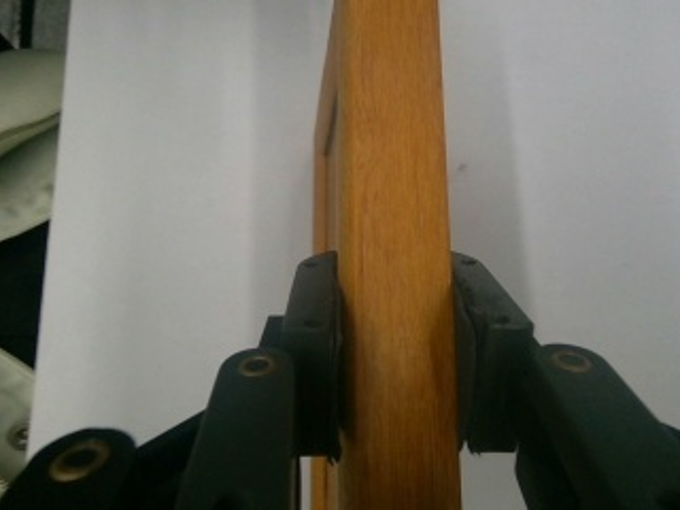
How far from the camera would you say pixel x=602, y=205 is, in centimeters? around 19.9 cm
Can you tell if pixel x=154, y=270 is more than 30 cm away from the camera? nope
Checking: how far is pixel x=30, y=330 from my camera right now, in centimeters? around 28.2 cm
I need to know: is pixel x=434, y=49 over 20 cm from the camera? nope
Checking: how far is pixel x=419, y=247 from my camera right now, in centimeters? around 8.6 cm
